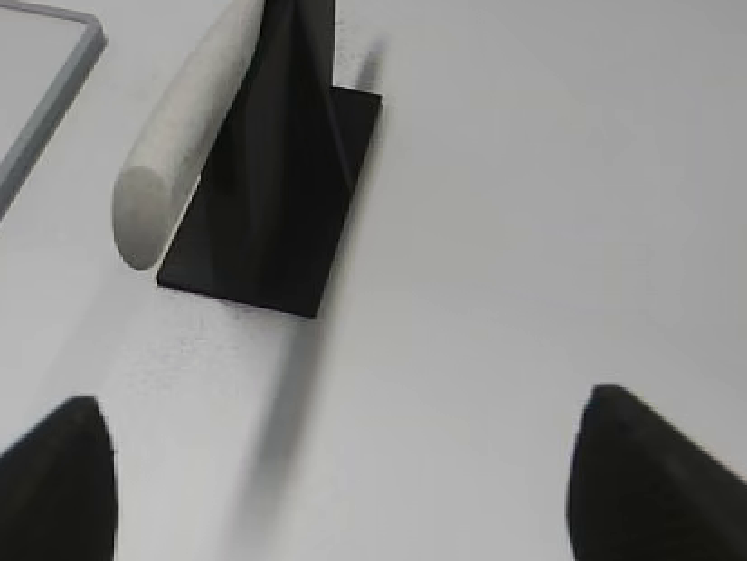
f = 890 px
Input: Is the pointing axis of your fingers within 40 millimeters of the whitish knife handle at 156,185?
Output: no
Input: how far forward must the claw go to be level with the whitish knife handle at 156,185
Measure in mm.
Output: 156 millimeters
